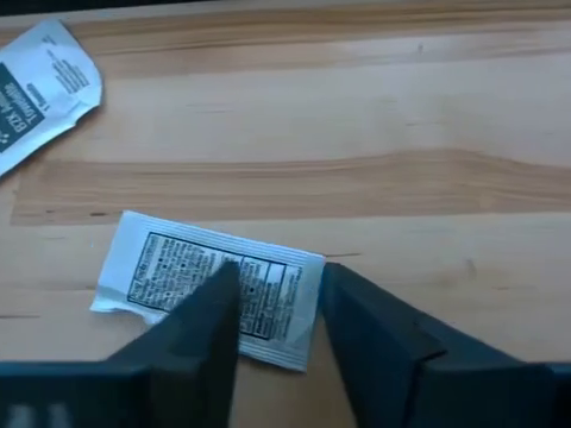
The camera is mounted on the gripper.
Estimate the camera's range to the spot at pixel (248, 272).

3.4 in

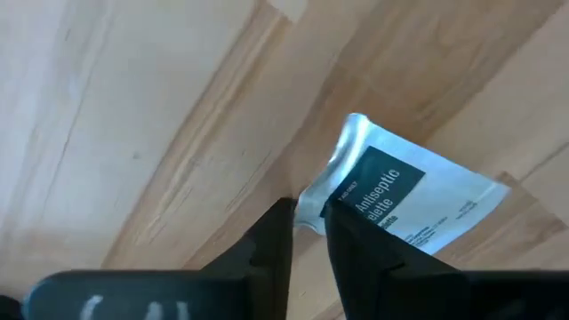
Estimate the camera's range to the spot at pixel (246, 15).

2.4 in

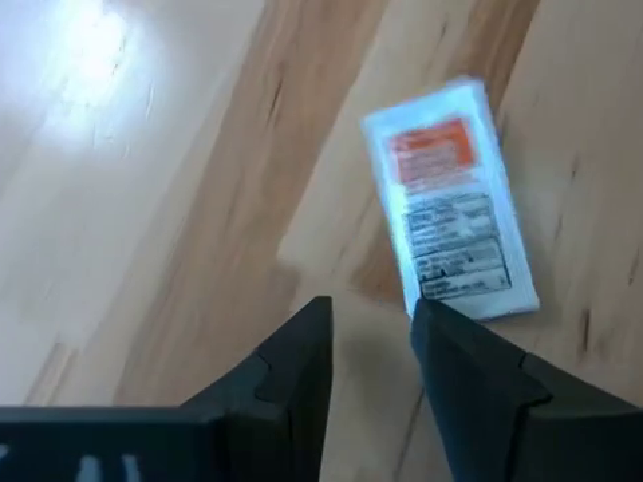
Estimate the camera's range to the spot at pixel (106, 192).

5.5 in

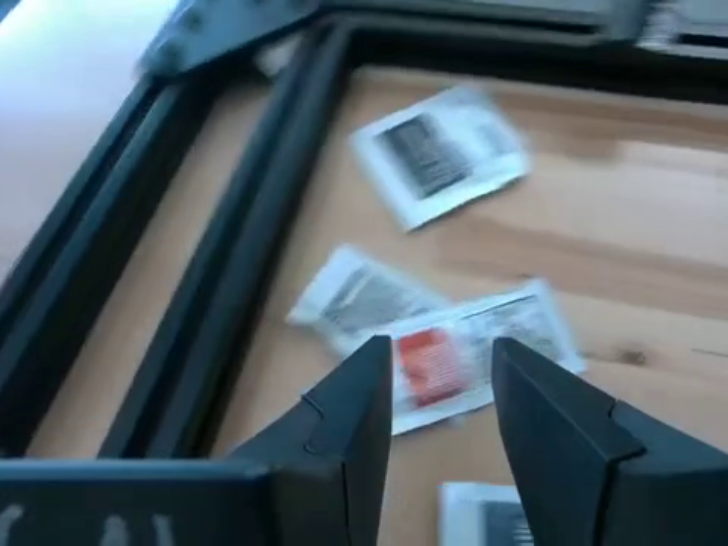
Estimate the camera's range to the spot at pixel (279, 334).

6.2 in

